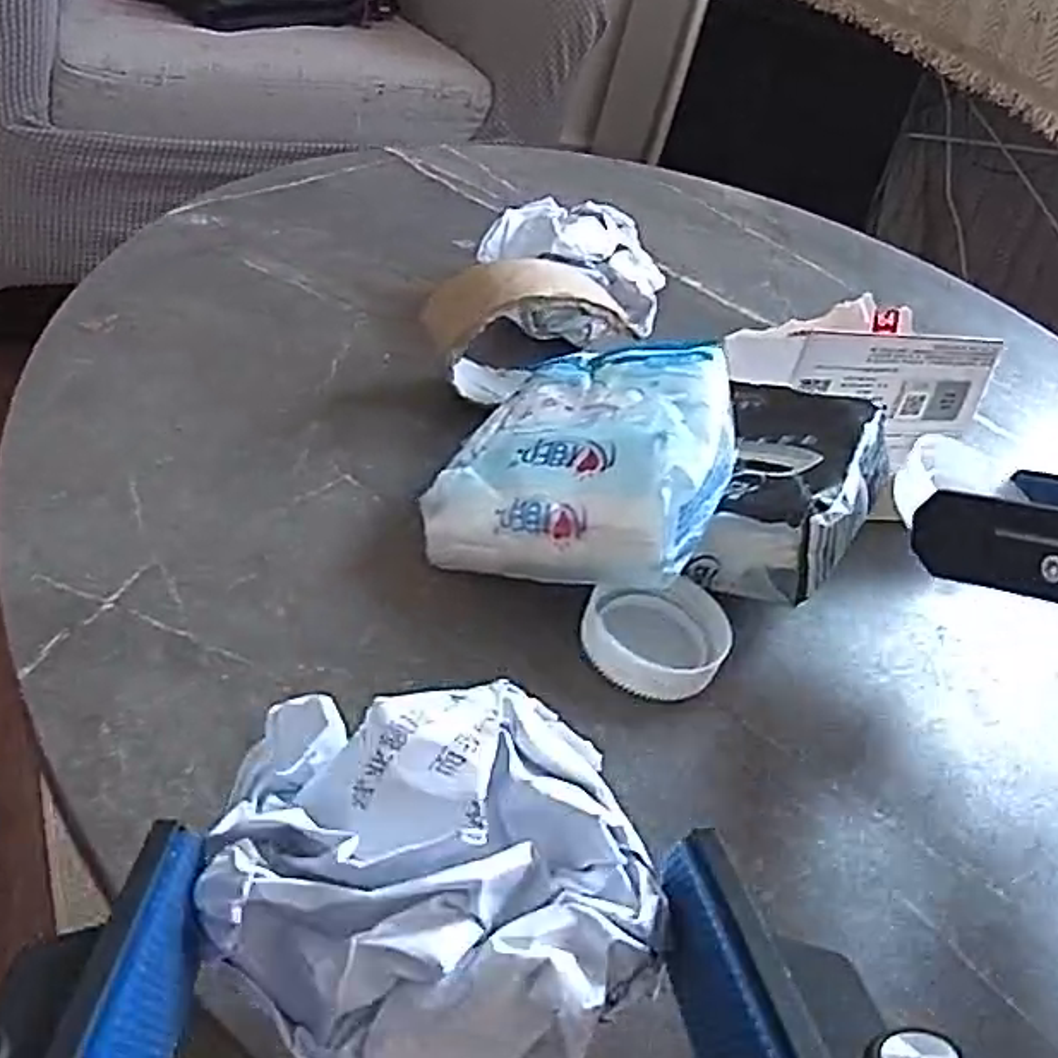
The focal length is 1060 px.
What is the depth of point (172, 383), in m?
0.258
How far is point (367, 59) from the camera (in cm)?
104.9
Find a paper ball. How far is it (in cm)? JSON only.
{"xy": [426, 895], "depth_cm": 10.3}
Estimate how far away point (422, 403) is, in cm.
27.3
